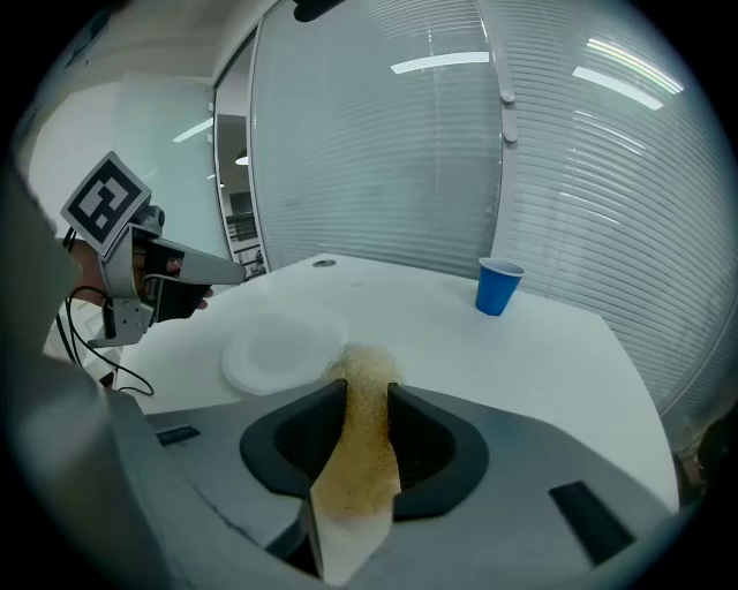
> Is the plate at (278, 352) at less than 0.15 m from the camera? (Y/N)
N
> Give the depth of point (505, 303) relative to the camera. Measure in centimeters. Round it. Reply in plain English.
Relative to the camera, point (505, 303) sits at a depth of 22 cm.
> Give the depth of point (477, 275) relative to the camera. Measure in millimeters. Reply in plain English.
Point (477, 275) has a depth from the camera of 401 mm.
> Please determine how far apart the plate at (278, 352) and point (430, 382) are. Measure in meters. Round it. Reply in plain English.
The real-world distance between the plate at (278, 352) and point (430, 382) is approximately 0.18 m.
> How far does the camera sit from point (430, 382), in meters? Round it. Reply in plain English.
In camera coordinates, point (430, 382) has a depth of 0.16 m.
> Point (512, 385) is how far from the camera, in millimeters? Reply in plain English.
Looking through the camera, point (512, 385) is about 136 mm away.
